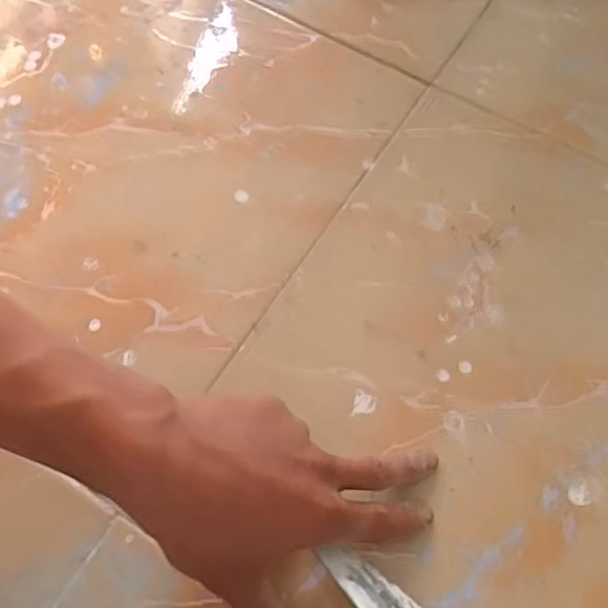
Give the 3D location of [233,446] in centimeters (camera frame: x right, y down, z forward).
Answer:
(-3.2, 6.4, 29.8)

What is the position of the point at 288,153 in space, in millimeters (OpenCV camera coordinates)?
(-12, -116, 490)

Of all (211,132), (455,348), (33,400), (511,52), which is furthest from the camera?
(511,52)

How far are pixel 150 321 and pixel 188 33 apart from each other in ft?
0.880

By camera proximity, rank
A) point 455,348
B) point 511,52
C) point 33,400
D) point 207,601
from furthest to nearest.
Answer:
1. point 511,52
2. point 455,348
3. point 207,601
4. point 33,400

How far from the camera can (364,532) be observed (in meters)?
0.336

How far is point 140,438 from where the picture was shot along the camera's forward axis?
0.266 m

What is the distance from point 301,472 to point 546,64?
41.6 centimetres

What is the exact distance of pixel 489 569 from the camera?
14.68 inches

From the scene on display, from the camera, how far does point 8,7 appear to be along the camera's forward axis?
561 millimetres

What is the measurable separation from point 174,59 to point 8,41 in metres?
0.142

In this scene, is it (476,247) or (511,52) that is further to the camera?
(511,52)

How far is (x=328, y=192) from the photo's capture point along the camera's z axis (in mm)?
477

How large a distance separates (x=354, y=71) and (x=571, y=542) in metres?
0.382

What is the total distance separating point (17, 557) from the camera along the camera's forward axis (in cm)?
37.0

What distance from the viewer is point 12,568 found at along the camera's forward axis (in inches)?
14.47

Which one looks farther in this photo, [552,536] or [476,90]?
[476,90]

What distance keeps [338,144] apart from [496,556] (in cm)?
30.5

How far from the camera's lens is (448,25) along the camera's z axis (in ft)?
1.812

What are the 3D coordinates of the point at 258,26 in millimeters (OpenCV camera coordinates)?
(-40, -244, 552)

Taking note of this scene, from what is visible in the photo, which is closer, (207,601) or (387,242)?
(207,601)

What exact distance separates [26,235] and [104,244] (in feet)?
0.185

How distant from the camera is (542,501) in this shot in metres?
0.390
